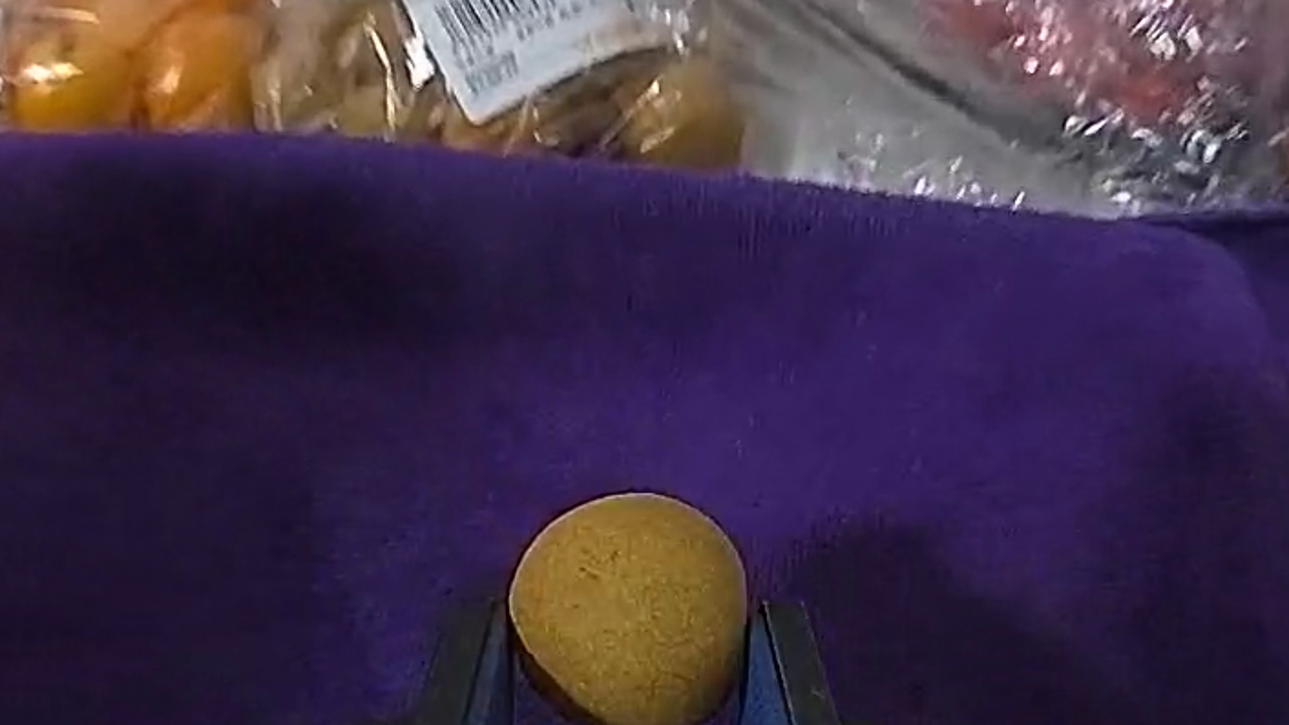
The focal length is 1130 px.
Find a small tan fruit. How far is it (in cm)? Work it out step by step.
Position in the image: (628, 614)
Opposite edges: (574, 717), (690, 508)
Size in pixels = sqrt((690 - 574)**2 + (717 - 508)**2) = 239 px
Physical size ~ 2.5 cm
Distance = focal length * physical size / size in pixels = 1130 * 2.5 / 239 = 11.8 cm
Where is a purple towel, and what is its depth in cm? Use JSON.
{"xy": [168, 459], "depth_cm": 19.1}
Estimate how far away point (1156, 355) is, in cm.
16.5
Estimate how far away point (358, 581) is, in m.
0.173
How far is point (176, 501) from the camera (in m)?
0.185
